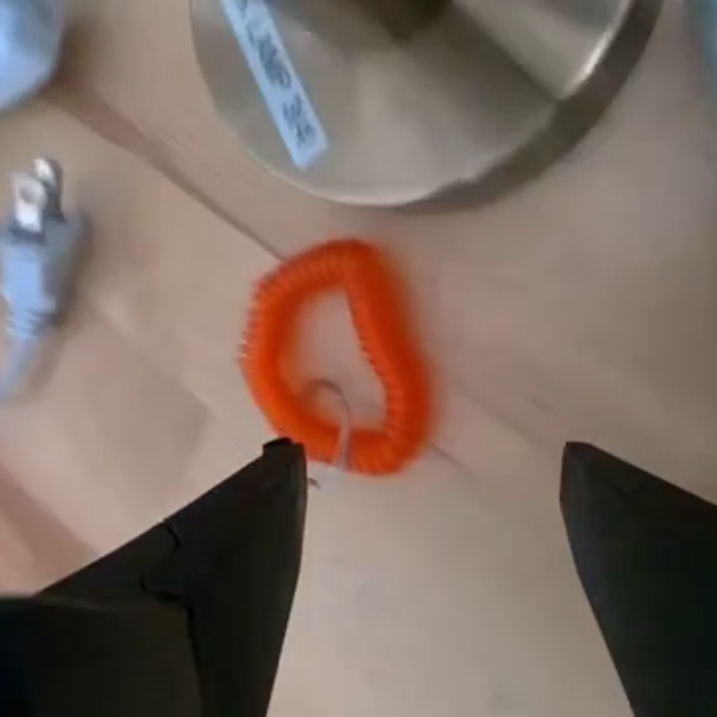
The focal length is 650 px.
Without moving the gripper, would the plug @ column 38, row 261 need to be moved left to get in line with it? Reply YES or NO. NO
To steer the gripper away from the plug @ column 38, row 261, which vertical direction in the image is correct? down
